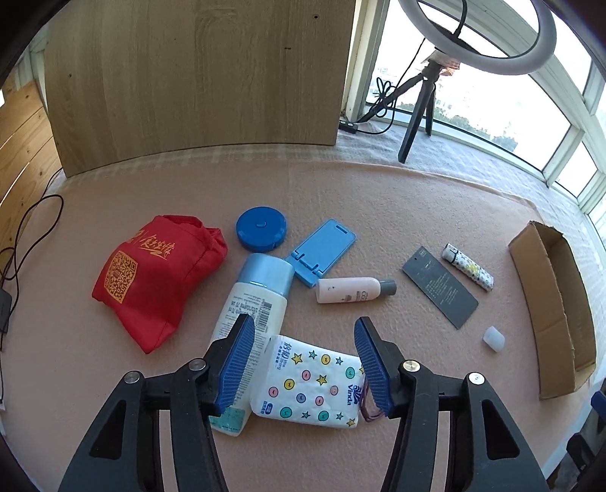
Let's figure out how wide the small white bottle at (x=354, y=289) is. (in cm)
2.0 cm.
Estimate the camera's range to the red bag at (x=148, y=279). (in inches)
5.8 in.
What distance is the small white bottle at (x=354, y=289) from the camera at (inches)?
7.4 in.
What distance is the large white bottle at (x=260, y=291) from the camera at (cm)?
16.8 cm.
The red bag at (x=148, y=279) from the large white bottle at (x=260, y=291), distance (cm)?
8.9 cm.
